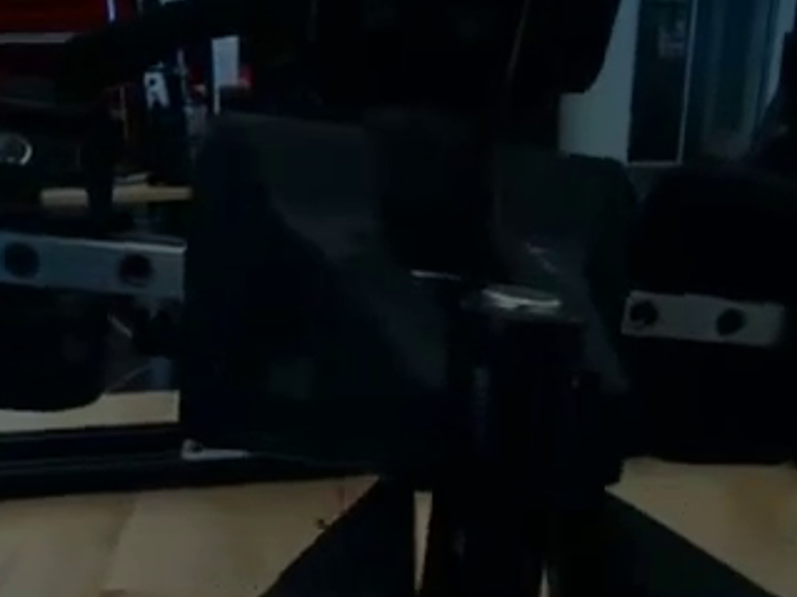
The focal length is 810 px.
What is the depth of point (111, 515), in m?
0.54
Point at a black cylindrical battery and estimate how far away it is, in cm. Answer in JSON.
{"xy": [500, 488], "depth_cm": 8.4}
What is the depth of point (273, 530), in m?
0.52
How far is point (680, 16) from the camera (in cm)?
450.5
